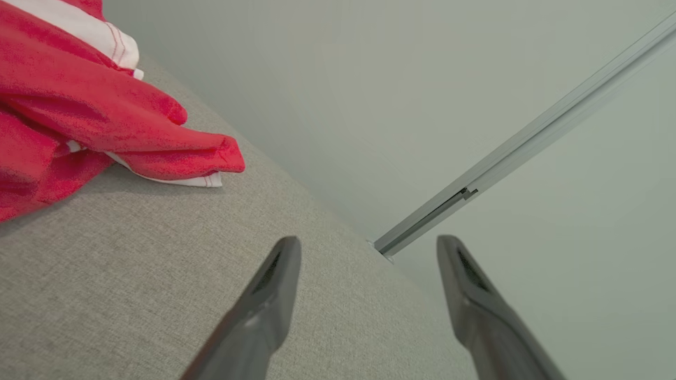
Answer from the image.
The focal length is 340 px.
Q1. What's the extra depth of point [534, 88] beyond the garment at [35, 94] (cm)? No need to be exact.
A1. 45 cm

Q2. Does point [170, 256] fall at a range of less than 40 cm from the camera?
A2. yes

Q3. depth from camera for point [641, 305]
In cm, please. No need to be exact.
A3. 81 cm

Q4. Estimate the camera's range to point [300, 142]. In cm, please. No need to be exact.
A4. 71 cm

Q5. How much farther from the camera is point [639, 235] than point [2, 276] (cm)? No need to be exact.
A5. 56 cm

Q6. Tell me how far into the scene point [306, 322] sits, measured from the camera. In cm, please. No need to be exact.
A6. 27 cm

